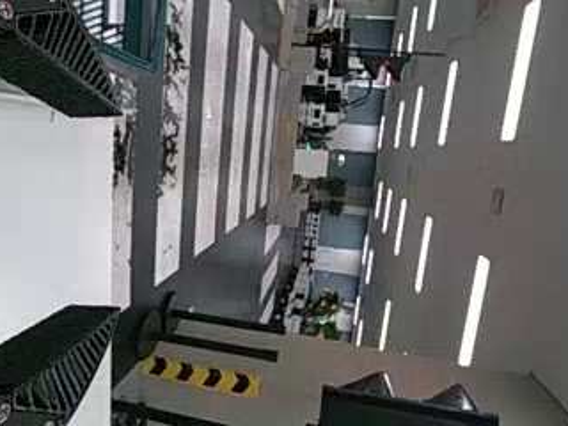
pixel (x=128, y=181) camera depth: 81.4 inches
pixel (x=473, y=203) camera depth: 179.4 inches
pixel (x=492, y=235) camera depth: 154.3 inches
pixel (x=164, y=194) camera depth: 100.2 inches
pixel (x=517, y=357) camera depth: 124.9 inches
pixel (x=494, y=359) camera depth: 139.2 inches
